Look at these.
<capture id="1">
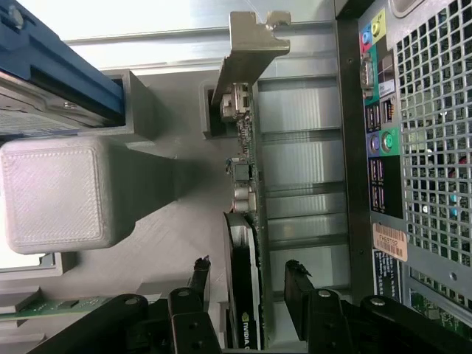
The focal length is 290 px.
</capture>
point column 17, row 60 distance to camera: 0.08 m
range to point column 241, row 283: 0.14 m
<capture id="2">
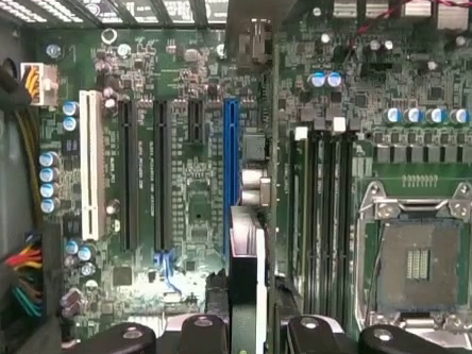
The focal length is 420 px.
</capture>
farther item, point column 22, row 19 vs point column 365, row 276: point column 365, row 276
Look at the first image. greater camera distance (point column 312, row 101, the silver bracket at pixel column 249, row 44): point column 312, row 101
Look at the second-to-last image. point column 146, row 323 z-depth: 0.09 m
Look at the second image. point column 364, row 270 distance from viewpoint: 0.26 m
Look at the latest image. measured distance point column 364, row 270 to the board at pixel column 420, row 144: 0.08 m
